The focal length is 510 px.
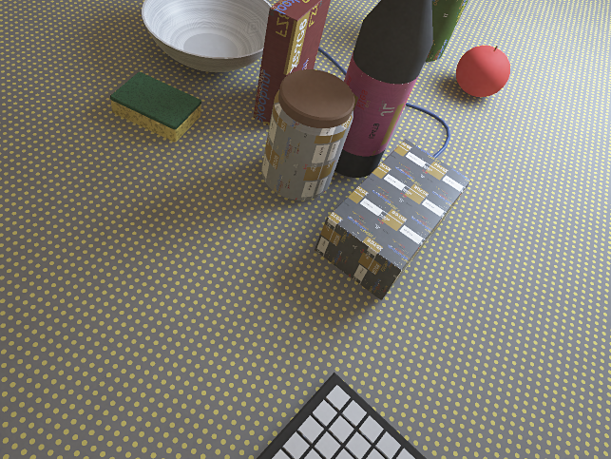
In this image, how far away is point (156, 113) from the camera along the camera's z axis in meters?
0.608

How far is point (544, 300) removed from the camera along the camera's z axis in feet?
1.950

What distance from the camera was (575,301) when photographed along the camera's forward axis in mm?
602

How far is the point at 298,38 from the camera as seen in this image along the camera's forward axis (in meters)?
0.575

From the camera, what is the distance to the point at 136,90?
0.625 metres

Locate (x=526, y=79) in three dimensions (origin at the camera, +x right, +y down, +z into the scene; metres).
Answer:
(0.372, -0.253, 0.860)

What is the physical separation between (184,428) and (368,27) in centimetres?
41.4

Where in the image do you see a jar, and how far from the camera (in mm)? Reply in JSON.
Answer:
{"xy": [307, 133], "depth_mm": 515}

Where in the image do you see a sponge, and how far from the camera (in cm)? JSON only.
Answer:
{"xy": [156, 106], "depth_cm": 61.5}

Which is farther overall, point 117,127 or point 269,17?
point 117,127

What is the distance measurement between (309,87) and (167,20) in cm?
33.0

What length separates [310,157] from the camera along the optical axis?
1.779 ft

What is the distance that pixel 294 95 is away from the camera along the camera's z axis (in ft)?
1.691

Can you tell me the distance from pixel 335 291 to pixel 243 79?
352 mm

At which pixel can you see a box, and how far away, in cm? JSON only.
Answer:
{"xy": [291, 41], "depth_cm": 56.6}

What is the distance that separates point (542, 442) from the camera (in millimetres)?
496

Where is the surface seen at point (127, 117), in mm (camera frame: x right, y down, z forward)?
(-222, -140, 625)

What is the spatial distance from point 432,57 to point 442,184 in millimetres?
335
